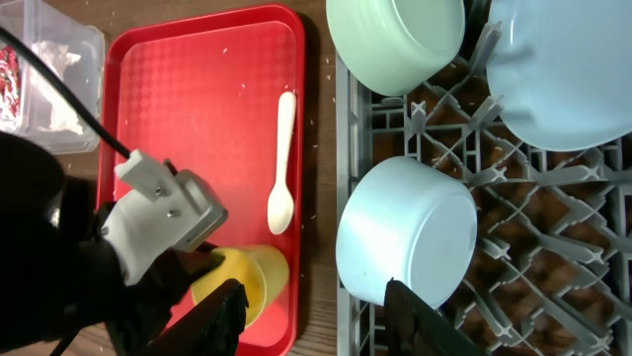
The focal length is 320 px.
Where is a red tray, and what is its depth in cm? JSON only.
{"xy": [200, 70], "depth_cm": 40.8}
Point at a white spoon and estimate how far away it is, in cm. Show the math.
Position in the image: (279, 201)
Edge pixels: (280, 233), (283, 94)
Span in pixels = sqrt((283 - 280)**2 + (233 - 94)**2) = 139 px
Physical span ~ 15.6 cm
Distance from the camera = focal length * physical span / span in pixels = 320 * 15.6 / 139 = 35.9 cm
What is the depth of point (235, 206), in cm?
38.3
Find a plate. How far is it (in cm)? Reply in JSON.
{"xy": [558, 68], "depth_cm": 22.2}
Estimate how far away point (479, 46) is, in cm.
24.4
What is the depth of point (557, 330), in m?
0.272
